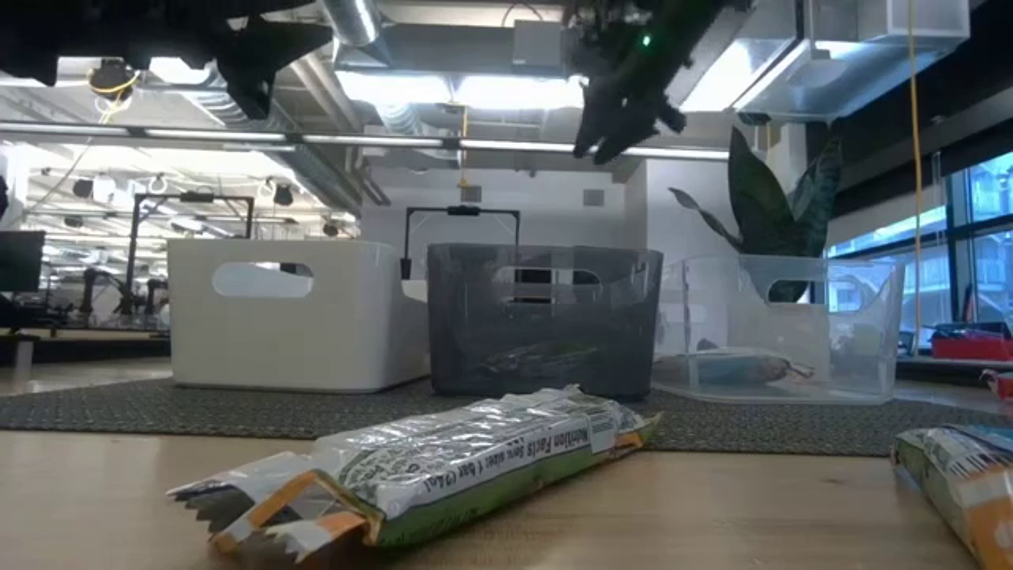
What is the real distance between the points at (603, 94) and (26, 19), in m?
0.44
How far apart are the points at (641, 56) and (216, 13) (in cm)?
37.8
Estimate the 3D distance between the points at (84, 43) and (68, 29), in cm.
1.1
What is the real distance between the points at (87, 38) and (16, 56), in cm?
4.7
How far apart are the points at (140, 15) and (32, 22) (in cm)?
7.5
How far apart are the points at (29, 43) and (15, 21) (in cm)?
1.5
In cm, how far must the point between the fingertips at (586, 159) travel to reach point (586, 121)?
5.0
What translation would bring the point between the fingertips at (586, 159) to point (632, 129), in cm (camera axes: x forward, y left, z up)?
-1.3, -5.0, 3.1
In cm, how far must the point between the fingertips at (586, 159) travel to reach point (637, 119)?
7.0
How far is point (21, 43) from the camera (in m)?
0.35
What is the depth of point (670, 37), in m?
0.51
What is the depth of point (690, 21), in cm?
49.8
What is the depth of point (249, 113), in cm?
43.4
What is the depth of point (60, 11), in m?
0.34
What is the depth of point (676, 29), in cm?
50.2
